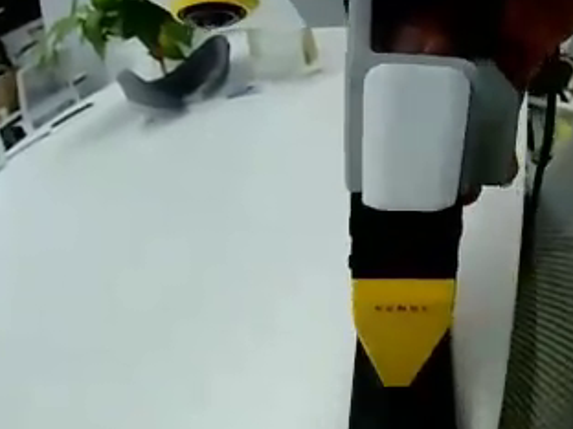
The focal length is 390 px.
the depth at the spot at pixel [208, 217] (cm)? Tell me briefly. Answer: The camera is 27.7 centimeters from the spot at pixel [208, 217].
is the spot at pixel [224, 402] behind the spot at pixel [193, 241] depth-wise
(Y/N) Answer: N.
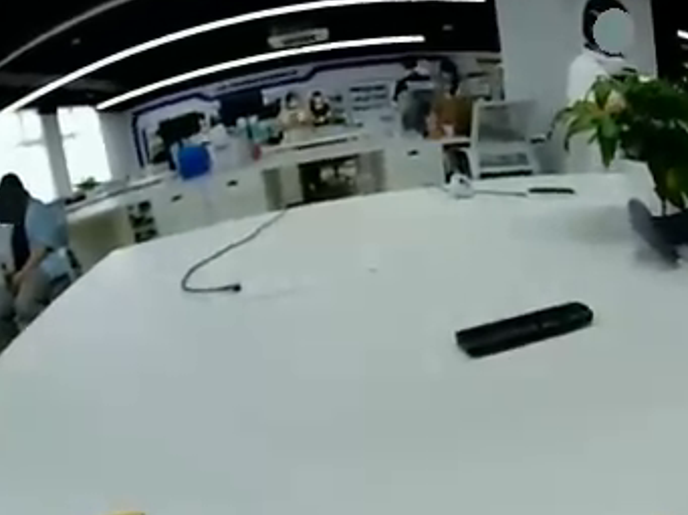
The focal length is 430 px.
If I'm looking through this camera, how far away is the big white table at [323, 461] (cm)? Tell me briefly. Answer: Somewhere near 28.4 centimeters.
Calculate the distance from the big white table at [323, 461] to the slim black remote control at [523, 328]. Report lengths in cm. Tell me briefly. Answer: The distance is about 23.4 centimeters.
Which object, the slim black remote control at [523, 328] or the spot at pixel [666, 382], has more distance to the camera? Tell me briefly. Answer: The slim black remote control at [523, 328] is further.
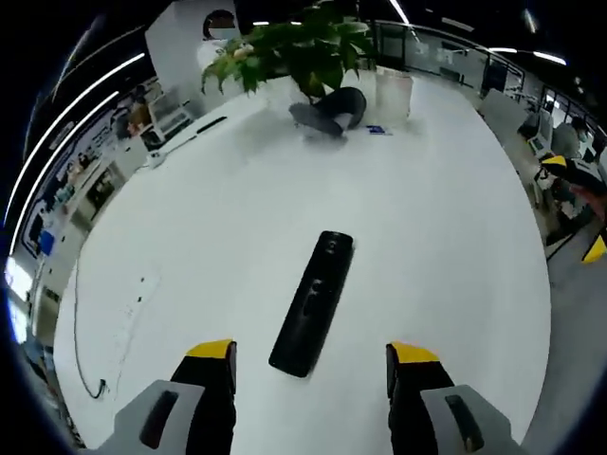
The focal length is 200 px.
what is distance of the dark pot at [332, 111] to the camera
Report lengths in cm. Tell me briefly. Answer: I'd estimate 36.0 centimeters.
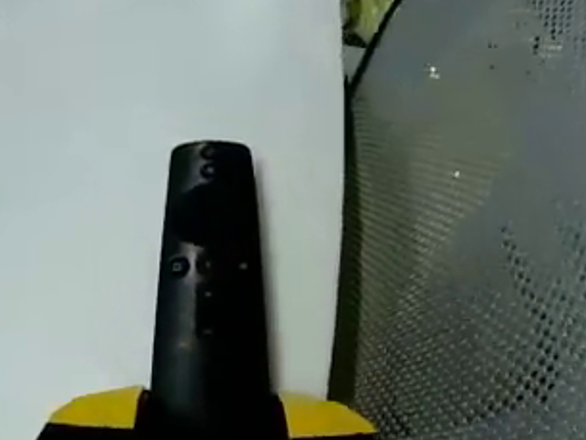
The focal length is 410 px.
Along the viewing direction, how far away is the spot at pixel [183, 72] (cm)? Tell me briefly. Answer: Around 24.1 centimeters.
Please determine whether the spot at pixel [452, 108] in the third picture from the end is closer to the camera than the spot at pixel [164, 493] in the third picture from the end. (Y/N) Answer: N.
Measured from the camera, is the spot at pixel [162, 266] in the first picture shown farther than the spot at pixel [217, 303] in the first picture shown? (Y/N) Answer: Y.
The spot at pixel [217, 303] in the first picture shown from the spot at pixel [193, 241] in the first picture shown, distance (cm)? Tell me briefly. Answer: Roughly 6.6 centimeters in a straight line.
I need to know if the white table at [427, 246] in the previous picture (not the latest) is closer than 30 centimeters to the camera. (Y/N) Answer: Y.
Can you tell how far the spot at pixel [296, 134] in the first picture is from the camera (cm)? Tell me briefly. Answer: It's about 36.7 centimeters away.
